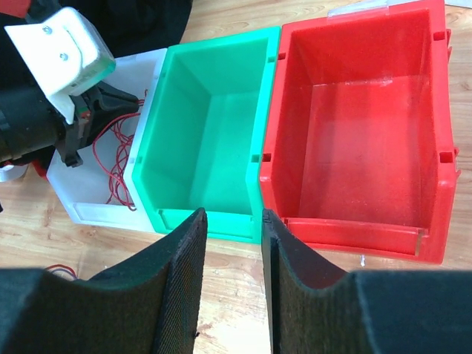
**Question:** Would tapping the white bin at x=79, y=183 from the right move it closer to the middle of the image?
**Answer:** No.

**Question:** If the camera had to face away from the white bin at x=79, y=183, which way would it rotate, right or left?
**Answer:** Right.

